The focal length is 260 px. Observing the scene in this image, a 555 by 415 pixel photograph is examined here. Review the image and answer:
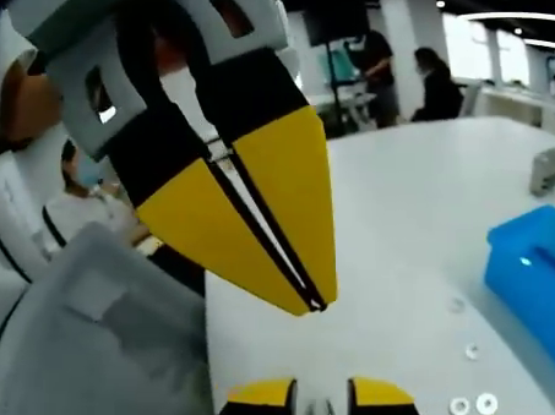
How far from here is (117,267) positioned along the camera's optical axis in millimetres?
204

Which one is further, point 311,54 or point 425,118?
point 311,54

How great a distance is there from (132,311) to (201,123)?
430.0cm

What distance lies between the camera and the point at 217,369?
180 millimetres

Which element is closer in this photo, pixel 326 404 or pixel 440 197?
pixel 326 404

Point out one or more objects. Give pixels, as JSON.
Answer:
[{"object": "thin tweezers", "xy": [292, 269]}]

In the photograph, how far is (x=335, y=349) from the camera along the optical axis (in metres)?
0.170

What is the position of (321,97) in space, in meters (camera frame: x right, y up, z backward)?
(0.394, 1.110, -2.385)

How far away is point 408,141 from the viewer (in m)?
0.571

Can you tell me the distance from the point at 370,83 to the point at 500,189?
7.014 feet

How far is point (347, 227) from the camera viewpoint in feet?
1.019

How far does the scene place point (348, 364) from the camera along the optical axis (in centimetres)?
15.5

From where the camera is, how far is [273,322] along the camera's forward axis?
0.691ft

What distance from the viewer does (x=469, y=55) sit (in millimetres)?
3362

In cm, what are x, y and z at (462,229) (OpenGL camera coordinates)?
(21.3, -1.8, -24.4)

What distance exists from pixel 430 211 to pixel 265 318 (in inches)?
9.62

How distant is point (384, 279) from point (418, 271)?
36 mm

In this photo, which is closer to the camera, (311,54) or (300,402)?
(300,402)
